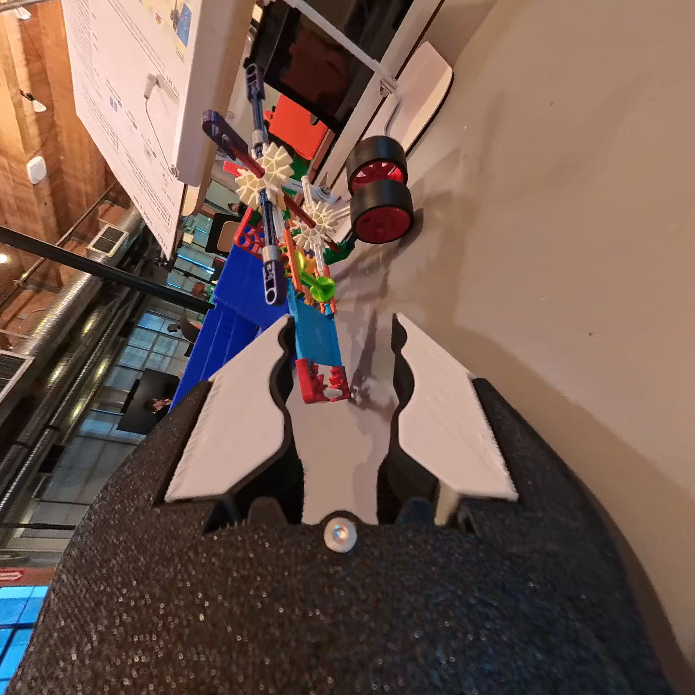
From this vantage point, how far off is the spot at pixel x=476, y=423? 77 mm
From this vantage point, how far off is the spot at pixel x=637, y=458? 73 mm
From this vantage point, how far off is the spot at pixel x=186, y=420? 78 mm
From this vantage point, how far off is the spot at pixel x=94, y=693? 36 mm
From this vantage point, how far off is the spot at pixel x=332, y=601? 43 mm
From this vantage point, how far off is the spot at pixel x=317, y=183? 603 mm
